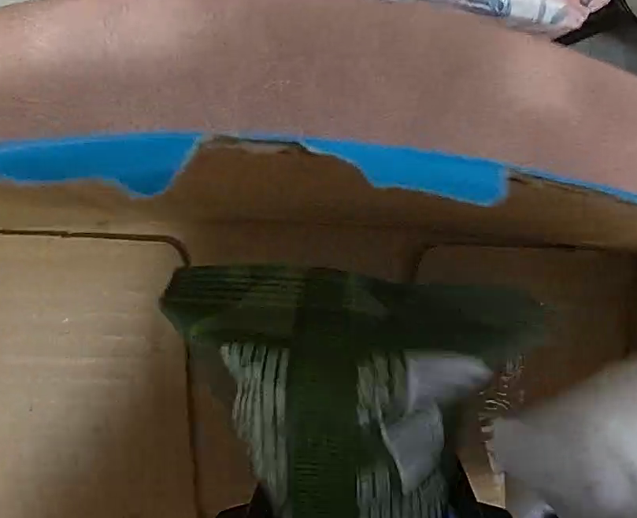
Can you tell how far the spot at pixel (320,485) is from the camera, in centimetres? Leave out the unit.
7.9
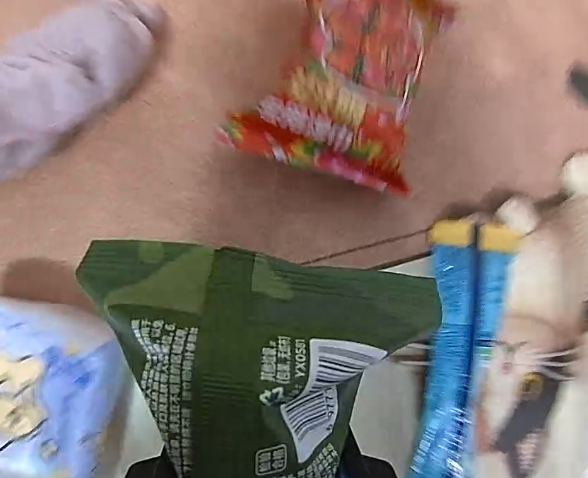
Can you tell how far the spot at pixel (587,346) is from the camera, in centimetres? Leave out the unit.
21.7
